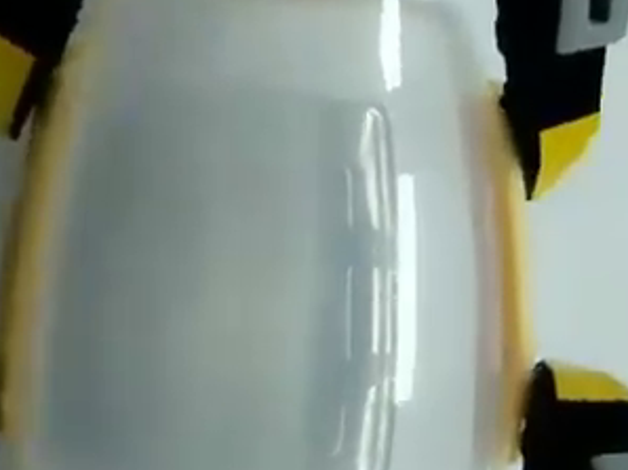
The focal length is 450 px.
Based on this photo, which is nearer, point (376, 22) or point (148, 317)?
point (148, 317)

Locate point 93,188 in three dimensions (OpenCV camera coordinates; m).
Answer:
(-0.097, -0.019, 0.179)

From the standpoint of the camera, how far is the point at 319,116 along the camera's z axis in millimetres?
208

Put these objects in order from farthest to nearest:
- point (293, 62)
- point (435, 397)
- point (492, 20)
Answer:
point (492, 20) → point (293, 62) → point (435, 397)

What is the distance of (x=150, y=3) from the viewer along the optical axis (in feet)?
0.675

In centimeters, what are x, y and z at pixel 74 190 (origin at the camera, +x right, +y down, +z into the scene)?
(-10.6, -1.8, 17.7)

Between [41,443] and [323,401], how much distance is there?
12.3 centimetres

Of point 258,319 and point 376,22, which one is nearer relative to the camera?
point 258,319

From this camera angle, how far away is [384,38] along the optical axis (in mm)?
227

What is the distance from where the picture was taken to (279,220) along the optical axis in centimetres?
19.2

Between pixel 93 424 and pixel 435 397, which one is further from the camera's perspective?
pixel 435 397

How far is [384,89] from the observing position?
219 millimetres

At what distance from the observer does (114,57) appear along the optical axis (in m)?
0.195

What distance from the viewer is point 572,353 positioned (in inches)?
8.12

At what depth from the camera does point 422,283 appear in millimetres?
199

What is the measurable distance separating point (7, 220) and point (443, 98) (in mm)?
228

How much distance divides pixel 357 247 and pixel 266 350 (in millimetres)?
59

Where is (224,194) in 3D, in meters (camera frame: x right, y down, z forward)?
(-0.039, -0.017, 0.190)

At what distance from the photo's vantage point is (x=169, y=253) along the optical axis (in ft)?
0.590

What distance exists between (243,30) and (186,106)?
0.054 m

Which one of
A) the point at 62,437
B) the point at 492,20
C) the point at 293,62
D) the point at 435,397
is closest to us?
the point at 62,437

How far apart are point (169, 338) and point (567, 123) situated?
161 mm

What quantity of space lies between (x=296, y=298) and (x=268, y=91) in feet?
0.324
